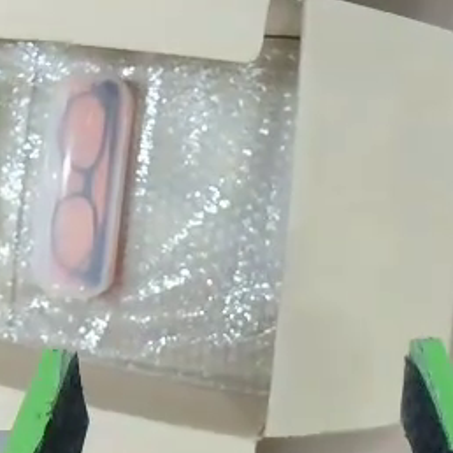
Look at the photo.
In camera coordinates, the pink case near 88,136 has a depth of 47 cm.
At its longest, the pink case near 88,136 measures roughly 17 cm.
